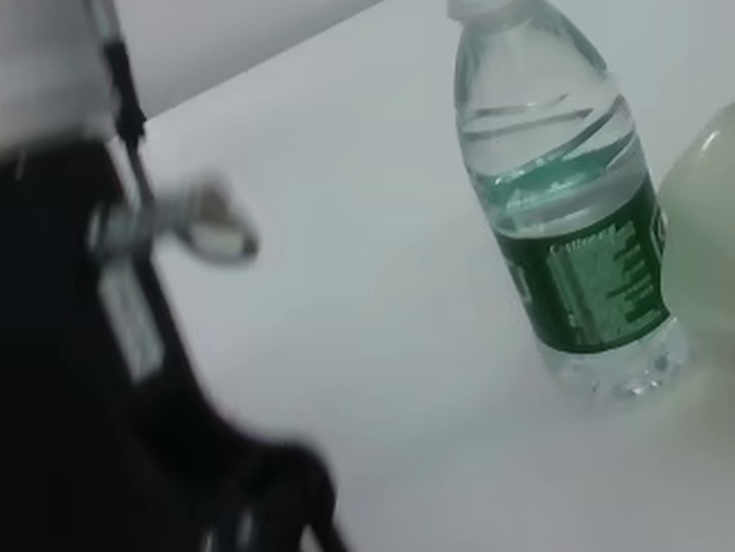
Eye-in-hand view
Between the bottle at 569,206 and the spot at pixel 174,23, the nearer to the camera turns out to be the bottle at 569,206.
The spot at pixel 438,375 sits 0.552 m from the camera.
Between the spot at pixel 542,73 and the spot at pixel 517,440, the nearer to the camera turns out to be the spot at pixel 542,73.
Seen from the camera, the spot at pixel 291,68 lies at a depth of 0.847 m.
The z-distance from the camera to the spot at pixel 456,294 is 0.593 m.
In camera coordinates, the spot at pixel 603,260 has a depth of 0.457 m.
